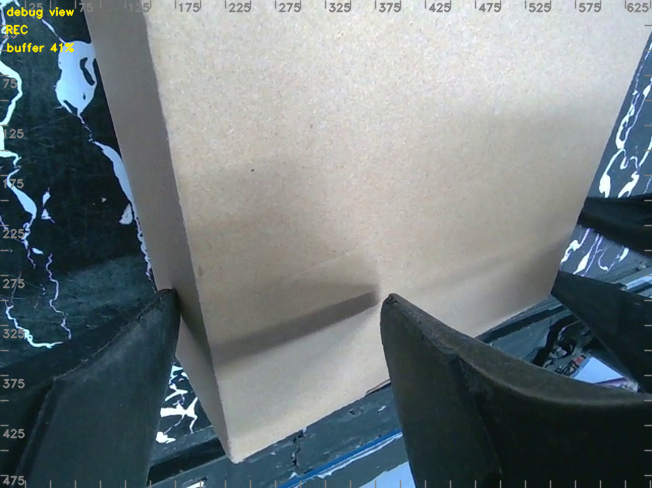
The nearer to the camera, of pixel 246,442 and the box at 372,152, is the box at 372,152.
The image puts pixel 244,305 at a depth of 12.5 centimeters.
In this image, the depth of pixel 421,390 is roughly 10.9 centimeters.
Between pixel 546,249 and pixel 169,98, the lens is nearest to pixel 169,98.
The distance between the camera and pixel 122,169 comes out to 14.6 centimeters.
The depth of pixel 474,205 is 16.6 centimeters.
